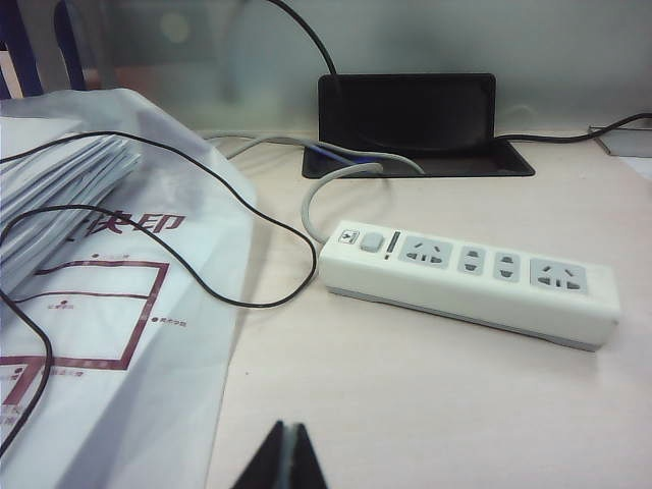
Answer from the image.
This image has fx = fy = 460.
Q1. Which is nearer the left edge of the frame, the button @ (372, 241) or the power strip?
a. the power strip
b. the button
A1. b

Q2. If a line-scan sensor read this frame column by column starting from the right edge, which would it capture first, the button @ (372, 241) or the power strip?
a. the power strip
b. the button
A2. a

